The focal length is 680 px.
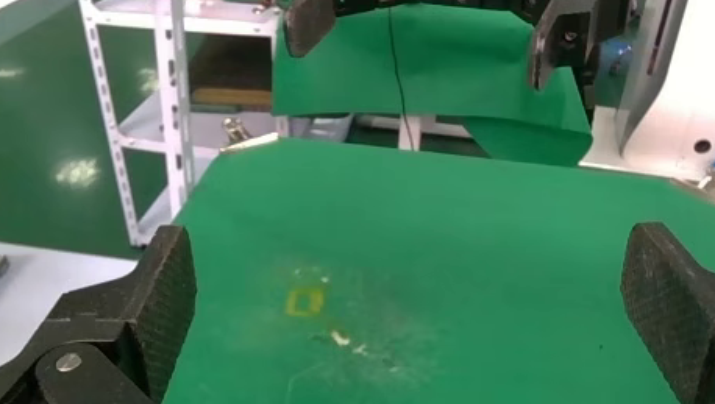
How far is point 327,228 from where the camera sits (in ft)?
2.243

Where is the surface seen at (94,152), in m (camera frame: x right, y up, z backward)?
(-0.876, 0.167, -2.259)

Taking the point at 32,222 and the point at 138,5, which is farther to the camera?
the point at 32,222

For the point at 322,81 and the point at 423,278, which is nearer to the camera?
the point at 423,278

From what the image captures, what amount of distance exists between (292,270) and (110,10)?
1.137 m

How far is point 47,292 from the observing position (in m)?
0.752

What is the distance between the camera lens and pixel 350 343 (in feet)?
1.813

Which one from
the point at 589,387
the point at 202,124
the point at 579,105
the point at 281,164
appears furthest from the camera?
the point at 202,124

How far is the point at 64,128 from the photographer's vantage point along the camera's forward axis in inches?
93.62

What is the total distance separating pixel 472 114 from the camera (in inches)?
53.43

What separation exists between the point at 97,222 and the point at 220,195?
1370 mm

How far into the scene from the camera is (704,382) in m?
0.124

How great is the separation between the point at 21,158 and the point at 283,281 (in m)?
1.907

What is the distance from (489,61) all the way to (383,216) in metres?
0.694

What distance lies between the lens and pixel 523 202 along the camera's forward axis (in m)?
0.745

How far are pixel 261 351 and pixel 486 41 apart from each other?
0.908 m

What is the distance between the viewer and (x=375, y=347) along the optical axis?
1.811 ft

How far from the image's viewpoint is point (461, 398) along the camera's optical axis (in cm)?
51.2

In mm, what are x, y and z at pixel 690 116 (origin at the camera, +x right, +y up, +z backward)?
(899, 232, -1824)

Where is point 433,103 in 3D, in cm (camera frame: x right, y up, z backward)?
(15.1, 19.7, -135.8)

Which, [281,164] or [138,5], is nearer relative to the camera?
[281,164]

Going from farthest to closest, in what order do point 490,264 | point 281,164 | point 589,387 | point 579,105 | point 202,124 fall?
point 202,124
point 579,105
point 281,164
point 490,264
point 589,387

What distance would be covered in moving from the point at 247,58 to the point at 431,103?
0.922 meters
